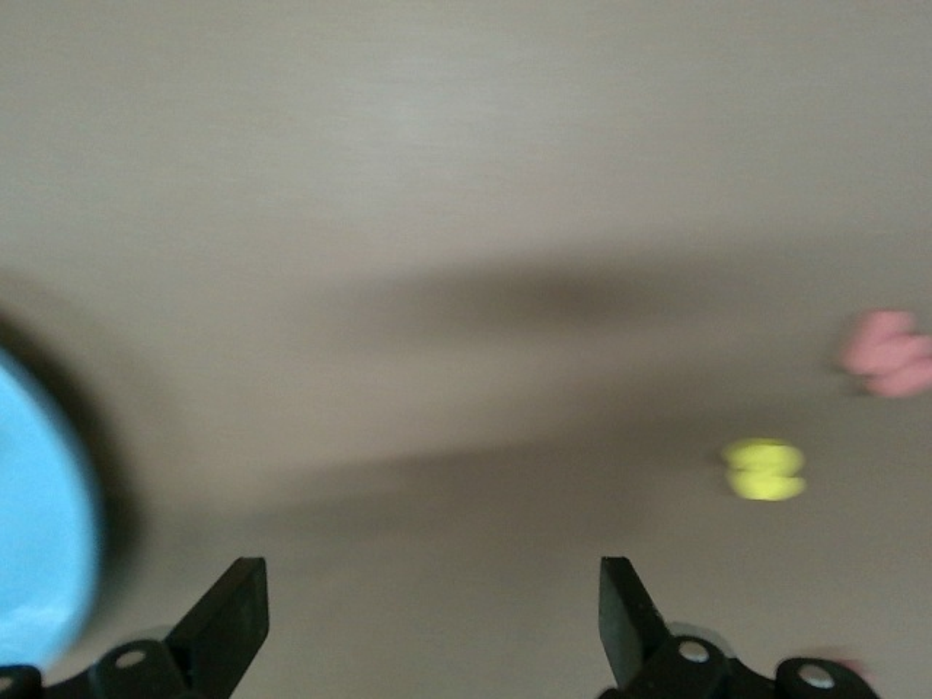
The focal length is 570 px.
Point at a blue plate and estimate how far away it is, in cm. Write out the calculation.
Position in the image: (50, 508)
Endpoints: (50, 398), (50, 663)
Size in the image = 663 - 398 = 265 px
Actual size ≈ 11.7 cm
Distance = focal length * actual size / size in the image = 570 * 11.7 / 265 = 25.2 cm
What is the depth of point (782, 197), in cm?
20.5
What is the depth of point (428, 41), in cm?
19.7
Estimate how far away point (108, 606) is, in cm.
26.6
